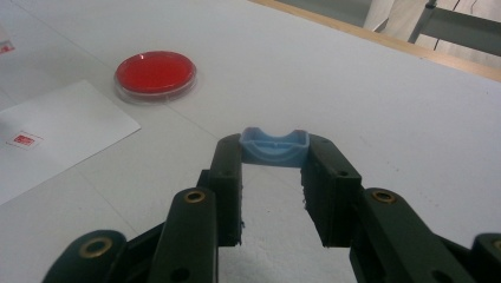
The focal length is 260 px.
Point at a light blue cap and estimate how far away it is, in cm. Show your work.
Pixel: (274, 155)
Edges: (241, 146), (307, 149)
Size in pixels = √((307 − 241)² + (149 − 146)²) = 66 px
Real size ≈ 2.5 cm
Distance = focal length × real size ÷ size in pixels = 260 × 2.5 ÷ 66 = 9.8 cm
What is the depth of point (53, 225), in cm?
15.5
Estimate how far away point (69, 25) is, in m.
0.35
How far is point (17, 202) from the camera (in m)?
0.16
